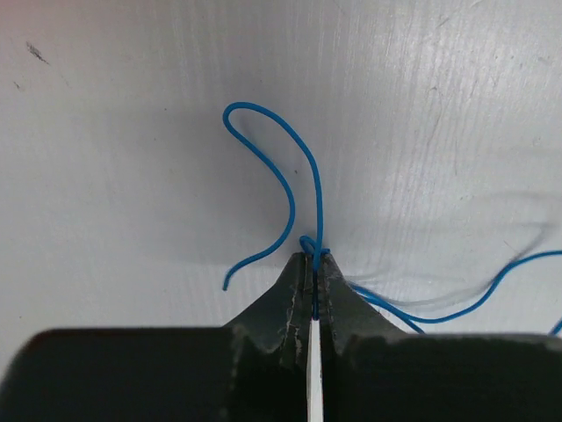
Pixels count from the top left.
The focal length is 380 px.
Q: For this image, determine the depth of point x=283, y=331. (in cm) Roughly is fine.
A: approximately 7 centimeters
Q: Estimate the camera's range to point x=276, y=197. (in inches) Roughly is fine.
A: approximately 5 inches
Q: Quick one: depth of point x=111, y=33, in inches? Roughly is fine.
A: approximately 5 inches
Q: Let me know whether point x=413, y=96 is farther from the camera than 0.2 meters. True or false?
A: false
